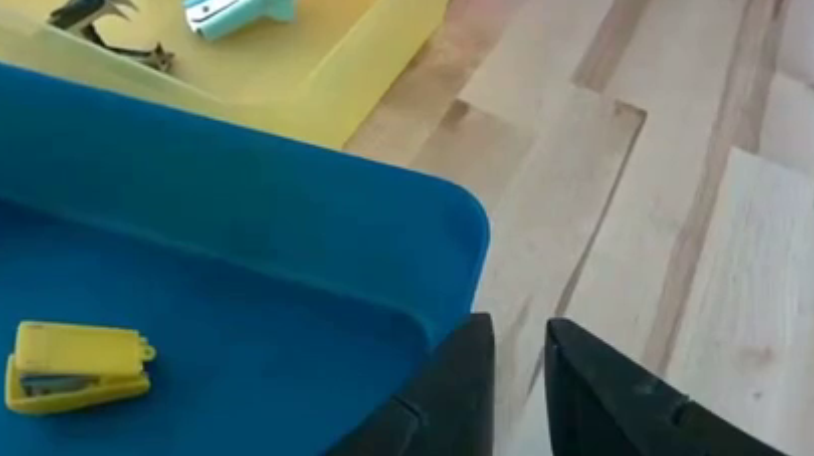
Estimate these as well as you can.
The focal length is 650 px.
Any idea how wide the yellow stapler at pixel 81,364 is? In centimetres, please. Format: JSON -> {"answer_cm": 2.6}
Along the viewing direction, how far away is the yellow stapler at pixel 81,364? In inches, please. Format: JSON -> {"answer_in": 7.5}
